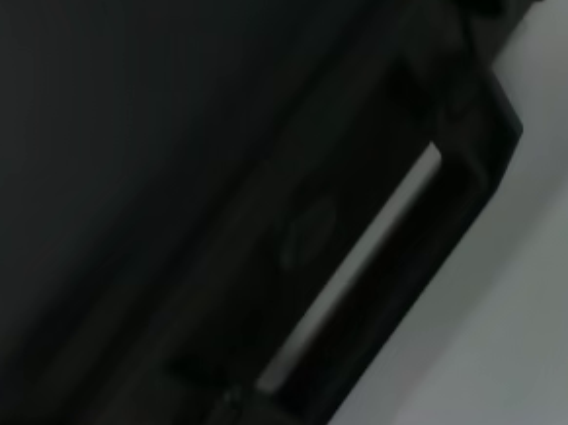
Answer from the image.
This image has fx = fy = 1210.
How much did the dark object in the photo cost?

Can't tell from a photo.

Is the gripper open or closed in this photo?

I can't tell, because no gripper fingers can be clearly made out in this dark, blurry view.

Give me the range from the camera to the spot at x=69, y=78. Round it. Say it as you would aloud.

twenty-four centimetres

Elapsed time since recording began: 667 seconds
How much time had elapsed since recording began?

667 seconds

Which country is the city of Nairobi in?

Nairobi is in Kenya.

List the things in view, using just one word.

Handle

